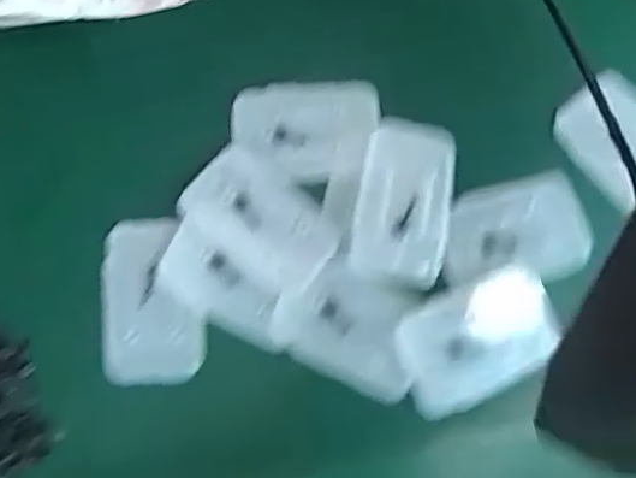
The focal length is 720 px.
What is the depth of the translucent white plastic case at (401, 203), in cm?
33.6
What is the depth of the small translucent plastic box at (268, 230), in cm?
33.3
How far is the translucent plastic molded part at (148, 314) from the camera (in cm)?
32.9
